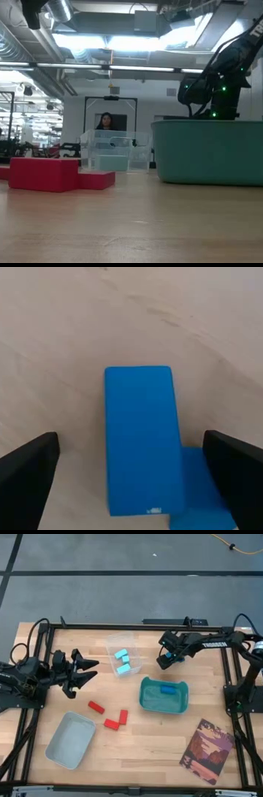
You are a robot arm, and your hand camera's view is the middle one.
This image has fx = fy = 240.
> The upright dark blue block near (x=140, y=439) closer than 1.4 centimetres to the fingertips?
No.
